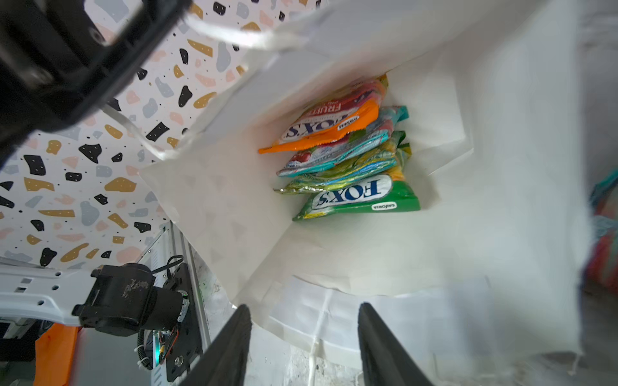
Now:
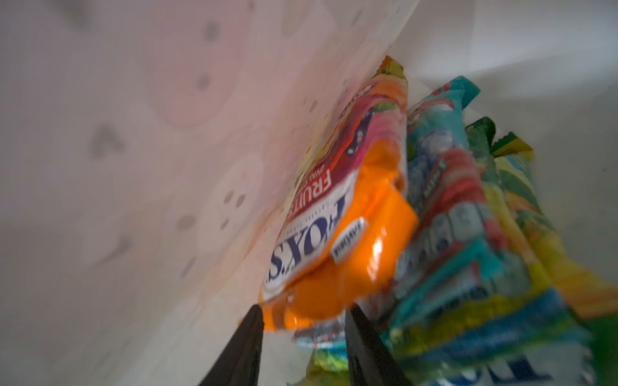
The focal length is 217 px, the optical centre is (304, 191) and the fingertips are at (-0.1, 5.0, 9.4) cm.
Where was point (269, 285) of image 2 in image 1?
[286, 138]
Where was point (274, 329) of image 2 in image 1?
[285, 151]
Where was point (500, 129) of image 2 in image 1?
[406, 142]
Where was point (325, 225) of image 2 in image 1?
[332, 122]
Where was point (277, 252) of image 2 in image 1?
[295, 127]
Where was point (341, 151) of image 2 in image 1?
[350, 99]
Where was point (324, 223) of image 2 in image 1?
[332, 121]
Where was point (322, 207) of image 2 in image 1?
[332, 116]
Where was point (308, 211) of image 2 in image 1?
[322, 115]
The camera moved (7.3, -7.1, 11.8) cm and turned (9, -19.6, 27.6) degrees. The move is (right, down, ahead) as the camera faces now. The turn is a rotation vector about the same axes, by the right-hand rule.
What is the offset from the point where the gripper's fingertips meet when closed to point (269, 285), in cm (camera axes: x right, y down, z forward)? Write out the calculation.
In image 1: (286, 138)
Lens distortion: small, but non-square pixels can throw off triangulation
Depth by eye ≈ 11.6 cm
Right of the camera ≈ -1.8 cm
Down from the camera ≈ 4.7 cm
From the fingertips = (right, down, depth) − fingertips = (-1.8, 4.7, 11.6) − (-0.1, 5.0, 9.4) = (-1.7, -0.3, 2.2) cm
Between the fingers? no
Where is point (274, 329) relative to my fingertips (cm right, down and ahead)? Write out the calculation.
In image 1: (285, 151)
Lens distortion: small, but non-square pixels can throw off triangulation
Depth by eye ≈ 10.7 cm
Right of the camera ≈ -1.5 cm
Down from the camera ≈ 6.4 cm
From the fingertips = (right, down, depth) − fingertips = (-1.5, 6.4, 10.7) − (-0.1, 5.0, 9.4) = (-1.4, 1.4, 1.3) cm
Between the fingers? maybe
